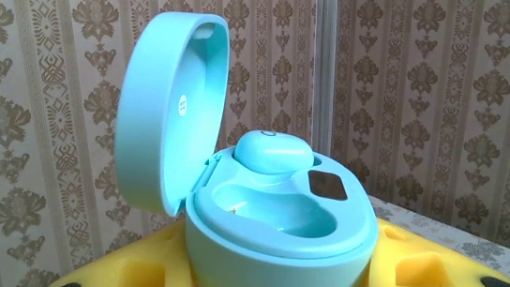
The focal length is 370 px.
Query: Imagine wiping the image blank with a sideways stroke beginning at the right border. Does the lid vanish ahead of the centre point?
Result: no
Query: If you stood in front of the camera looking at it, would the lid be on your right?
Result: yes
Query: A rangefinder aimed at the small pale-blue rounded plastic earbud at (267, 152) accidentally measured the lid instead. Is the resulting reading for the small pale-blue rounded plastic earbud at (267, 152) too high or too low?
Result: too low
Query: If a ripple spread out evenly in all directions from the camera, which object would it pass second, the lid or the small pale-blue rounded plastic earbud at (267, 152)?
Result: the small pale-blue rounded plastic earbud
